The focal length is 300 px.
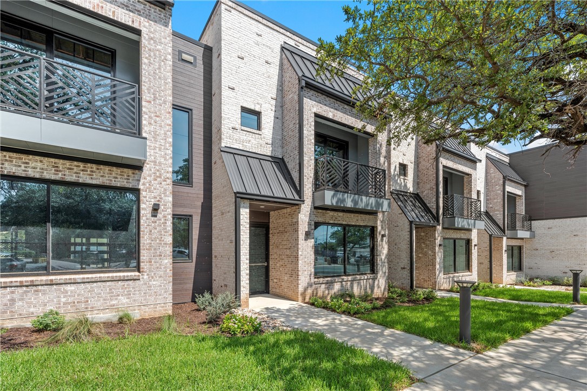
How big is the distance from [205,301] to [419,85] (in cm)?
834

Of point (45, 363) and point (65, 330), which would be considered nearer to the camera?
point (45, 363)

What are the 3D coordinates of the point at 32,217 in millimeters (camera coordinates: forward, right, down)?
(6477, -5681, 488)

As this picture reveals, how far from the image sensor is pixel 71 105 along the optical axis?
7262 mm

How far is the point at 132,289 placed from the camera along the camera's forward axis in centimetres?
729

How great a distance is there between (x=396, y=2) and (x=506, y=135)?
410cm

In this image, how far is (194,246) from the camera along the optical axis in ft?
31.7

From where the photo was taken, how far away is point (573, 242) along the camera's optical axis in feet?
65.3

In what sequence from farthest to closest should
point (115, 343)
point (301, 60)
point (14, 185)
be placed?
1. point (301, 60)
2. point (14, 185)
3. point (115, 343)

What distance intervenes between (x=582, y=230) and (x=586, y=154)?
199 inches

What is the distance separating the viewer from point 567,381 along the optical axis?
4.56 m

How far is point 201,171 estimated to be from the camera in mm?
9977

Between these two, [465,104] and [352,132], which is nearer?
[465,104]

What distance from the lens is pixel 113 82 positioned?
7.62 meters

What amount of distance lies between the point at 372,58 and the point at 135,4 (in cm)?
630

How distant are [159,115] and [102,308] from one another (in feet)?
16.3

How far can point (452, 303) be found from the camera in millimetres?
10102

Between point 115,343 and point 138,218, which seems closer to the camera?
point 115,343

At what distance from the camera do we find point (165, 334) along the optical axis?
19.2ft

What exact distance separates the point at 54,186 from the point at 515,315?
12.3 metres

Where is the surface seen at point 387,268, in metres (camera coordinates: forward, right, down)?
(12.33, 3.88, 3.01)

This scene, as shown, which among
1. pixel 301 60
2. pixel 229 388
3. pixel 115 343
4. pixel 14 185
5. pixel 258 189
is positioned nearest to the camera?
pixel 229 388

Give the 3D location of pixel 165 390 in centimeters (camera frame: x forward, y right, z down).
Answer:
(375, -162, 246)
